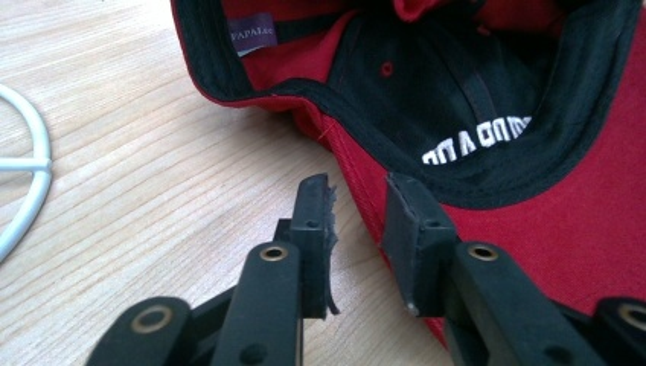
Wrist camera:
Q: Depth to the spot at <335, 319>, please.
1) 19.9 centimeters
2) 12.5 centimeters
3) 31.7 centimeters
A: 2
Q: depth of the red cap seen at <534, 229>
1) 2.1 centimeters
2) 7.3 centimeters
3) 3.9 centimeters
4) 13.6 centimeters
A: 4
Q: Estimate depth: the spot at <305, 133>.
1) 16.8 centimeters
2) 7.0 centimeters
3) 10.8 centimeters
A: 1
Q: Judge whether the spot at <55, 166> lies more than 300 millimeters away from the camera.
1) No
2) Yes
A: 1
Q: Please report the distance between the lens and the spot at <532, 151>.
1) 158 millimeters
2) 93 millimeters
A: 1
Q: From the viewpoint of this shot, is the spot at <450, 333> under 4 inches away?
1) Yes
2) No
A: 1
